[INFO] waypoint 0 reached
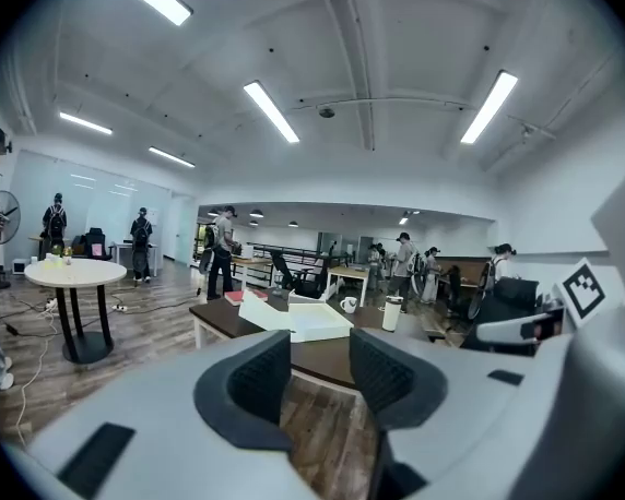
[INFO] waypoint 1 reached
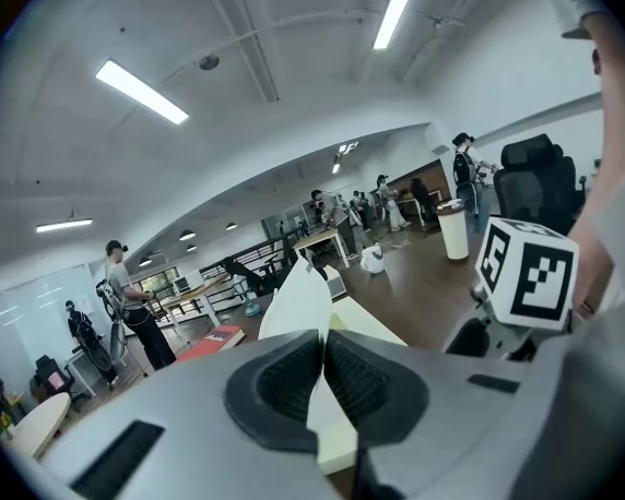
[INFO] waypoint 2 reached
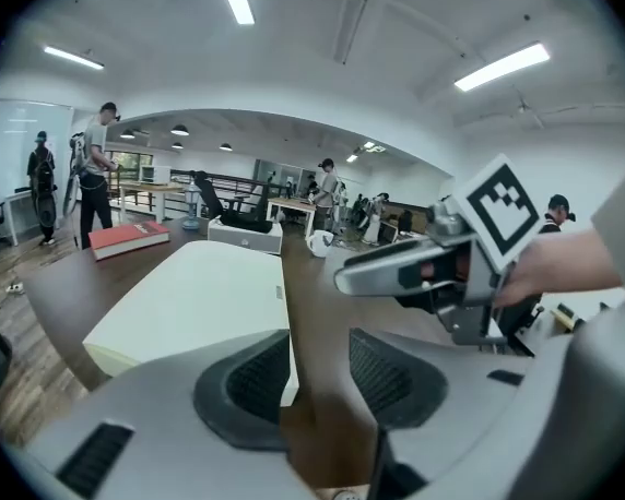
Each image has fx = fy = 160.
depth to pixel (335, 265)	2ft.
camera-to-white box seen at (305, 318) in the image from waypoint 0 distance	3ft.
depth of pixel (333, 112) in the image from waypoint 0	5ft.
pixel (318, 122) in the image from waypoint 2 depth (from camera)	7ft.
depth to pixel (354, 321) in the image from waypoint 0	3ft.
